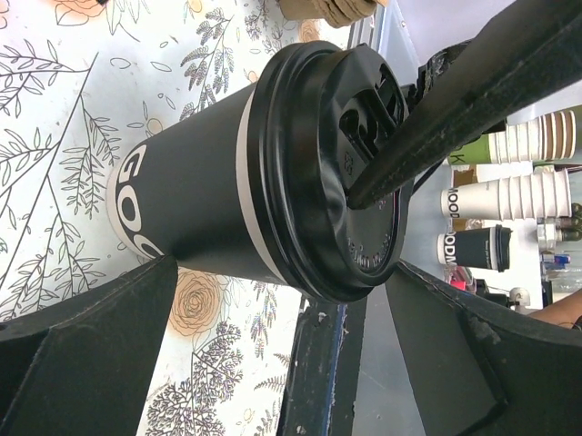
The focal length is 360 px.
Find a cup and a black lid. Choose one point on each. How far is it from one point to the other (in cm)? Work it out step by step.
Cup: at (235, 191), depth ≈ 10.3 cm
Black lid: at (330, 104), depth ≈ 9.6 cm
Gap in the image plane ≈ 3.5 cm
Depth gap = 10.3 - 9.6 = 0.7 cm
Total distance = √(gap in the image plane² + depth gap²) = √(3.5² + 0.7²) = 3.6 cm
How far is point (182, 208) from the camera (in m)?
0.124
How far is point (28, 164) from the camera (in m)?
0.140
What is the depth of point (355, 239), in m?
0.107
